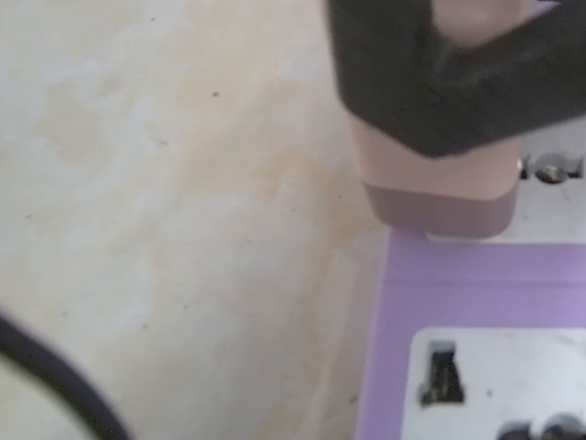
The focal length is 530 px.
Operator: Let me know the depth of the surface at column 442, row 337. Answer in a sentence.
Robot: The distance between the lens and the surface at column 442, row 337 is 8.3cm.
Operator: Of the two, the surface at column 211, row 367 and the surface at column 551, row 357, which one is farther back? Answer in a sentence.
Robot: For the surface at column 211, row 367 versus the surface at column 551, row 357, the deeper object is the surface at column 211, row 367.
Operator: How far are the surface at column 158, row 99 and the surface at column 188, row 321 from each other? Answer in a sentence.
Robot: distance from the surface at column 158, row 99 to the surface at column 188, row 321 is roughly 6.9cm
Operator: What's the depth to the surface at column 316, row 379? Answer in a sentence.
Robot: The camera sees the surface at column 316, row 379 at a depth of 12.1cm.
